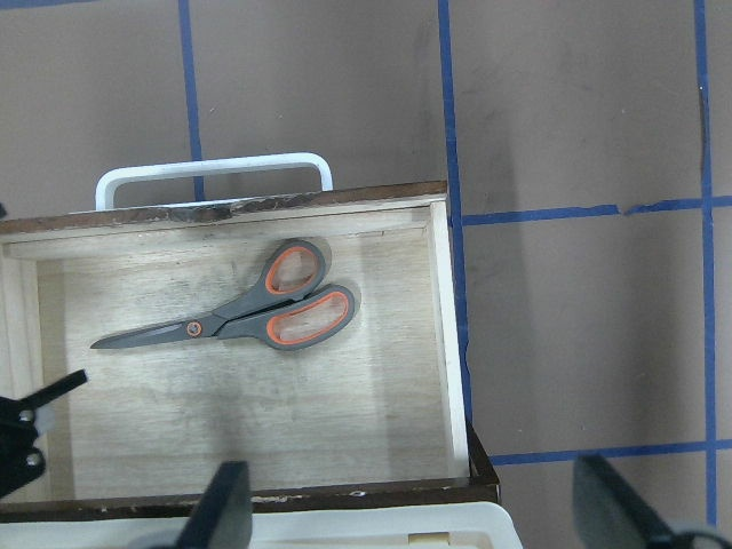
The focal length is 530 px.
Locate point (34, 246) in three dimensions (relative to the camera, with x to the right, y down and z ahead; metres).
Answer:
(-0.227, -0.021, 0.362)

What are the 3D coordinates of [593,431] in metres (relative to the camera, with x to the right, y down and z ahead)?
(0.219, 0.151, 0.516)

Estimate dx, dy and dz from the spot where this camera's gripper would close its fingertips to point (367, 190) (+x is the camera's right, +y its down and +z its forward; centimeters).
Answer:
(-1.2, -11.2, 17.4)

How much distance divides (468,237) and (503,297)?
0.221 ft

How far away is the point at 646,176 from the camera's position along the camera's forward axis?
1.622ft

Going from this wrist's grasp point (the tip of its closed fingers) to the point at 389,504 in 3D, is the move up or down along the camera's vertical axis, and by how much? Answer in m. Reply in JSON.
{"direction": "down", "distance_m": 0.073}

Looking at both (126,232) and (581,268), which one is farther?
(581,268)

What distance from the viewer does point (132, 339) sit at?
0.40 metres

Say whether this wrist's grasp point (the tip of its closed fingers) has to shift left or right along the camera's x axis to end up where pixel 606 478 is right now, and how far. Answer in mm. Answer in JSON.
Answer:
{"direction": "right", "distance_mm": 45}

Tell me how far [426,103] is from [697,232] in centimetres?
28.2

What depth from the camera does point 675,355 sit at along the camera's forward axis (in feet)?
1.67

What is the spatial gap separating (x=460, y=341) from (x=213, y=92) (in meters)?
0.33

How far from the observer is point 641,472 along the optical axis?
1.702ft

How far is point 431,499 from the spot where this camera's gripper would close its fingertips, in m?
0.16

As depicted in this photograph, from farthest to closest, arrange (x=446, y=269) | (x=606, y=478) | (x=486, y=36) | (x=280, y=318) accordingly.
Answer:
(x=486, y=36) → (x=280, y=318) → (x=446, y=269) → (x=606, y=478)

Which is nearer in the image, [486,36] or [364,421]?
[364,421]

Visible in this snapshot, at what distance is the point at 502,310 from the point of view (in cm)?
50.8

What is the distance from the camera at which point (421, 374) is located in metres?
0.39

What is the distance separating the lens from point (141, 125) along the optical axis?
499 millimetres

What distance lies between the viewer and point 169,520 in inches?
12.06

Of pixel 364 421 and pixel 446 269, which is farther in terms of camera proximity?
pixel 364 421

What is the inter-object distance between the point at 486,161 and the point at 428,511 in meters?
0.32

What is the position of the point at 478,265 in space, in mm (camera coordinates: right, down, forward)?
(105, -10, 504)

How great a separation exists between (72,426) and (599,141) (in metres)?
0.51

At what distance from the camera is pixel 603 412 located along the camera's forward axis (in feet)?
1.69

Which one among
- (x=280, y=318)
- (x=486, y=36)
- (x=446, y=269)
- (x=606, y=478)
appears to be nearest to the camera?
(x=606, y=478)

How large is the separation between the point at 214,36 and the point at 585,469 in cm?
48.9
